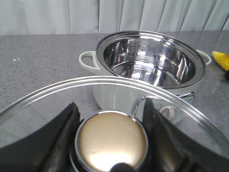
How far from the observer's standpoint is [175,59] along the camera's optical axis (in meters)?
0.446

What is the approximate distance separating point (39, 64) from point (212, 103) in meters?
0.509

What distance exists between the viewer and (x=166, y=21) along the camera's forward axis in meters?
0.815

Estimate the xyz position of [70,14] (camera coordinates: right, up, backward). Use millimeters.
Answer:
(-169, 243, -675)

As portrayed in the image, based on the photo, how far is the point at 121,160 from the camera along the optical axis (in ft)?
0.273

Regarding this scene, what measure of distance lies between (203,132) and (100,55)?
253mm

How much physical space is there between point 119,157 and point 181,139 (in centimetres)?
3.0

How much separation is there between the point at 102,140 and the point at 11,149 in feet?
0.134

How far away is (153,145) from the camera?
95 mm

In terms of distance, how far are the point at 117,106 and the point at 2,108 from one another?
0.971ft

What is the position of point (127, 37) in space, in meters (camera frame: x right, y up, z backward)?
(0.033, 0.106, -0.461)

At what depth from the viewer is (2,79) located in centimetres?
47.2

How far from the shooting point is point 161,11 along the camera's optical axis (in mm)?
775

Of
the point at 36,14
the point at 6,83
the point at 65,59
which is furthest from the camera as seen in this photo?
the point at 36,14

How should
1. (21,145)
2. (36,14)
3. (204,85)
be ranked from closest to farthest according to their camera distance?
(21,145)
(204,85)
(36,14)

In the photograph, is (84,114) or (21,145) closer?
(21,145)

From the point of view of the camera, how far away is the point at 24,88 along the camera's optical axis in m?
0.452

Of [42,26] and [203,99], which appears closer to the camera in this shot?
[203,99]

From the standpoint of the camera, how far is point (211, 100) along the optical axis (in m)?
0.482

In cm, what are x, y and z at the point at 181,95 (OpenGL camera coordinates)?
(11.8, -3.1, -31.2)

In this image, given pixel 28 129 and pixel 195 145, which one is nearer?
pixel 195 145

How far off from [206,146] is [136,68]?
348mm

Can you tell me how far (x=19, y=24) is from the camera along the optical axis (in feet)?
2.148
